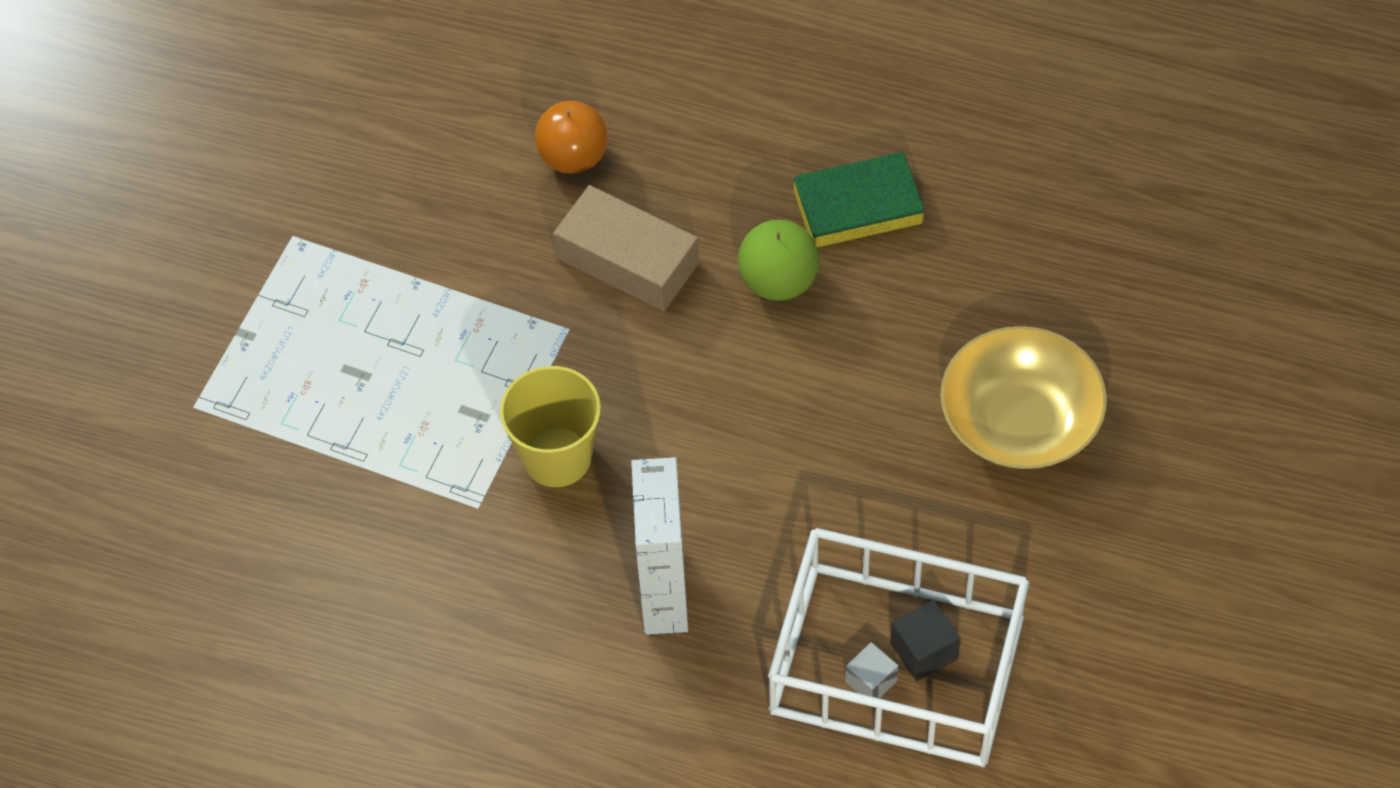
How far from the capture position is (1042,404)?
2.618 meters

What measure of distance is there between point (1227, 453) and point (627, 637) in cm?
58.2

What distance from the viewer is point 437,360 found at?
2666mm

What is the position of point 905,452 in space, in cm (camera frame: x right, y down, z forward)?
(19.1, 5.4, 260.0)

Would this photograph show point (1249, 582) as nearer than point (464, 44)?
Yes

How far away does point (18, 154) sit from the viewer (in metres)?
2.806

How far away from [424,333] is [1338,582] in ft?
2.901

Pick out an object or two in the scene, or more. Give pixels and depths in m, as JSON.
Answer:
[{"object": "cup", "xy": [552, 423], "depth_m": 2.613}, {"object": "box", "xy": [626, 247], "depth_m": 2.673}]

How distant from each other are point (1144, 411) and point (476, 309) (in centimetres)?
64.3

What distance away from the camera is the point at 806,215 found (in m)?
2.712

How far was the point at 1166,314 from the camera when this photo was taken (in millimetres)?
2670

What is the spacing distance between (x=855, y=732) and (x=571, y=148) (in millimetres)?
656

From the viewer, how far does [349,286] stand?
2.713 metres

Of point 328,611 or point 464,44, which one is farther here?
point 464,44

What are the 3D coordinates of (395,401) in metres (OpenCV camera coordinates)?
(-0.288, 0.007, 2.644)

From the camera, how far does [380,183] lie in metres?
2.775

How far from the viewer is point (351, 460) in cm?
261.2

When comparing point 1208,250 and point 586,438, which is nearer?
point 586,438
